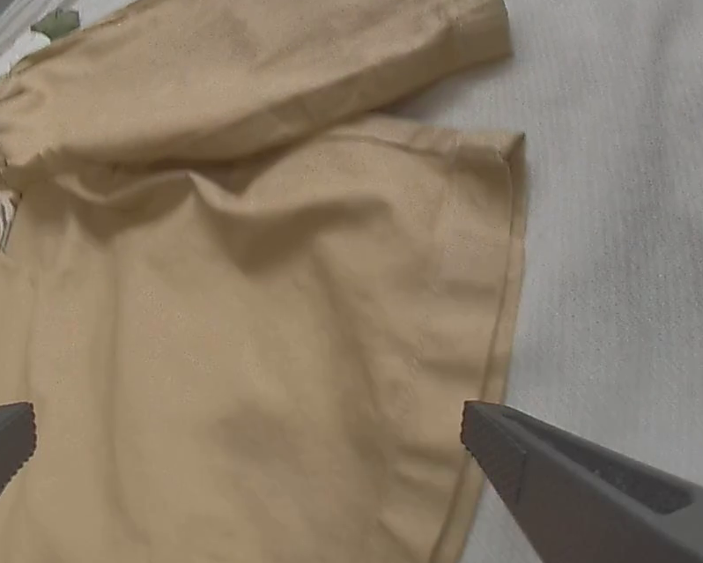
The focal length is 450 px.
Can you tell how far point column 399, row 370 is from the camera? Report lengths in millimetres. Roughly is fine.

142

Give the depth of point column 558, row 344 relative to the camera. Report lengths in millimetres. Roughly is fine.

128

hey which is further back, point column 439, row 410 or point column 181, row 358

point column 181, row 358

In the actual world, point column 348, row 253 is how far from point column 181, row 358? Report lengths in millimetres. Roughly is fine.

84

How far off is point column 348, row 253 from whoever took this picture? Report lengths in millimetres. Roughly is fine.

157

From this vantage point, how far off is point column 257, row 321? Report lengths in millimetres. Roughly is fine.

175

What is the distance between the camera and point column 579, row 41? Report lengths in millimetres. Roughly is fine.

160

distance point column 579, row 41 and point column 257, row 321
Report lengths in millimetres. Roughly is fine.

167

